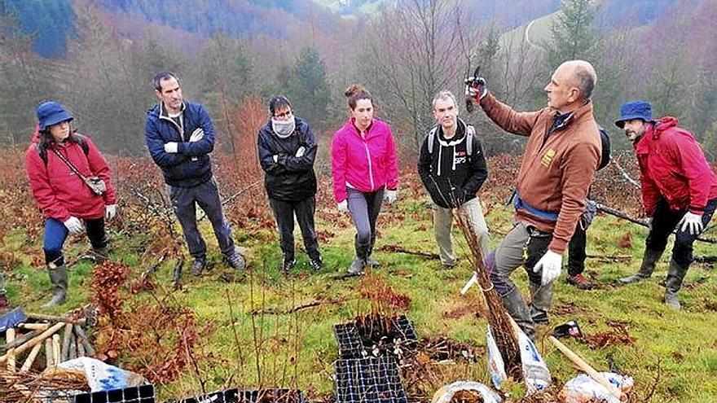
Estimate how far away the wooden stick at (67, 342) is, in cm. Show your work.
Endpoints: (70, 323), (64, 361)
Actual size ≈ 29.7 cm
Apparent size = √((70 - 64)² + (361 - 323)²) = 38 px
Focal length ≈ 480 px
Distance = focal length × actual size / apparent size = 480 × 29.7 / 38 = 375.2 cm
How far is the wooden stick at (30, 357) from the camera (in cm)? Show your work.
Endpoints: (40, 341), (23, 371)
Actual size ≈ 25.3 cm
Apparent size = √((40 - 23)² + (371 - 341)²) = 34 px
Distance = focal length × actual size / apparent size = 480 × 25.3 / 34 = 357.2 cm
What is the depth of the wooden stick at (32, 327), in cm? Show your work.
Endpoints: (17, 326), (49, 326)
Actual size ≈ 26.7 cm
Apparent size = 49 - 17 = 32 px
Distance = focal length × actual size / apparent size = 480 × 26.7 / 32 = 400.5 cm
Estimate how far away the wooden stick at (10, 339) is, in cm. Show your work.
Endpoints: (11, 328), (11, 370)
Actual size ≈ 31.0 cm
Apparent size = 370 - 328 = 42 px
Distance = focal length × actual size / apparent size = 480 × 31.0 / 42 = 354.3 cm
